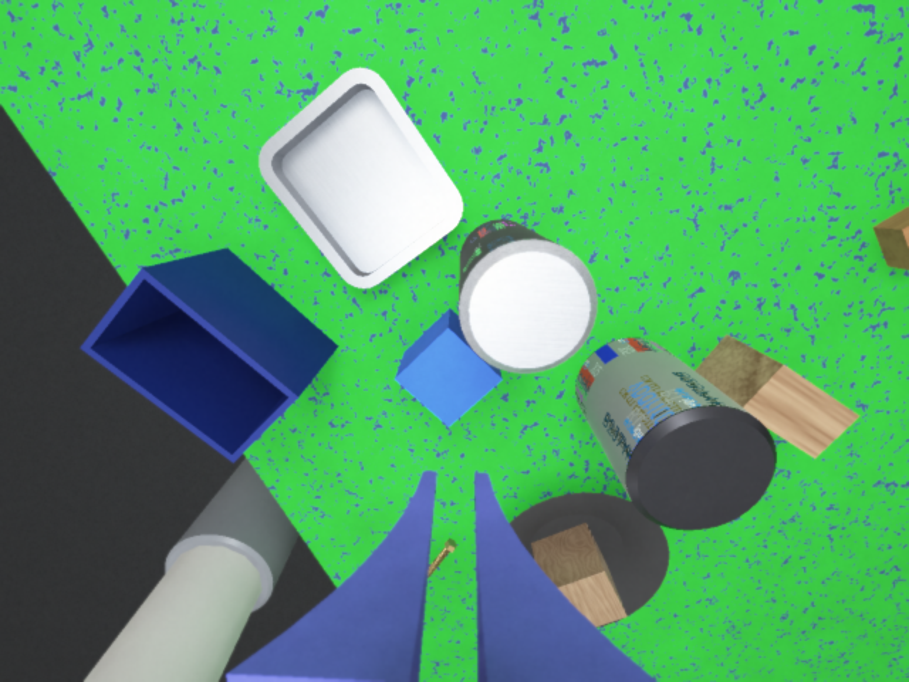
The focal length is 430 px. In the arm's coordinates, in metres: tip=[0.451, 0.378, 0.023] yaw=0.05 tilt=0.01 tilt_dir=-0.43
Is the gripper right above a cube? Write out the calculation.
Cube: at (446, 370)
Where the gripper would land: (457, 355)
Error right in the picture ≈ -0.006 m
Error up in the picture ≈ -0.010 m
Picture right, in the arm's axes = (cos(yaw), sin(yaw)) = (cos(0.05), sin(0.05)) = (0.999, 0.050)
Picture up, in the arm's axes = (-sin(yaw), cos(yaw)) = (-0.050, 0.999)
Move = error right × picture right + error up × picture up = -0.006 × (0.999, 0.050) + (-0.010) × (-0.050, 0.999) = (-0.005, -0.010) m
Target = tip + move = (0.451, 0.378) + (-0.005, -0.010) = (0.446, 0.368) m
Distance to move = √((-0.005)² + (-0.010)²) = 0.011 m
Lined up (within 0.02 m)? 0.011 < 0.02, so yes
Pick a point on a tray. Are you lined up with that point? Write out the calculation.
Tray: at (361, 179)
Where the gripper would land: (457, 355)
Error right in the picture ≈ -0.064 m
Error up in the picture ≈ 0.099 m
Picture right, in the arm's axes = (cos(yaw), sin(yaw)) = (cos(0.05), sin(0.05)) = (0.999, 0.050)
Picture up, in the arm's axes = (-sin(yaw), cos(yaw)) = (-0.050, 0.999)
Move = error right × picture right + error up × picture up = -0.064 × (0.999, 0.050) + 0.099 × (-0.050, 0.999) = (-0.069, 0.096) m
Target = tip + move = (0.451, 0.378) + (-0.069, 0.096) = (0.382, 0.474) m
Distance to move = √((-0.069)² + 0.096²) = 0.118 m
Lined up (within 0.02 m)? 0.118 ≥ 0.02, so no
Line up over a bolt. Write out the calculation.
Bolt: at (442, 556)
Where the gripper would land: (457, 355)
Error right in the picture ≈ -0.008 m
Error up in the picture ≈ -0.198 m
Picture right, in the arm's axes = (cos(yaw), sin(yaw)) = (cos(0.05), sin(0.05)) = (0.999, 0.050)
Picture up, in the arm's axes = (-sin(yaw), cos(yaw)) = (-0.050, 0.999)
Move = error right × picture right + error up × picture up = -0.008 × (0.999, 0.050) + (-0.198) × (-0.050, 0.999) = (0.002, -0.198) m
Target = tip + move = (0.451, 0.378) + (0.002, -0.198) = (0.453, 0.180) m
Distance to move = √(0.002² + (-0.198)²) = 0.198 m
Lined up before the move (within 0.02 m)? 0.198 ≥ 0.02, so no
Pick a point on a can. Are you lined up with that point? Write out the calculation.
Can: at (523, 297)
Where the gripper would land: (457, 355)
Error right in the picture ≈ 0.023 m
Error up in the picture ≈ 0.058 m
Picture right, in the arm's axes = (cos(yaw), sin(yaw)) = (cos(0.05), sin(0.05)) = (0.999, 0.050)
Picture up, in the arm's axes = (-sin(yaw), cos(yaw)) = (-0.050, 0.999)
Move = error right × picture right + error up × picture up = 0.023 × (0.999, 0.050) + 0.058 × (-0.050, 0.999) = (0.020, 0.059) m
Target = tip + move = (0.451, 0.378) + (0.020, 0.059) = (0.471, 0.437) m
Distance to move = √(0.020² + 0.059²) = 0.062 m
Lined up (within 0.02 m)? 0.062 ≥ 0.02, so no
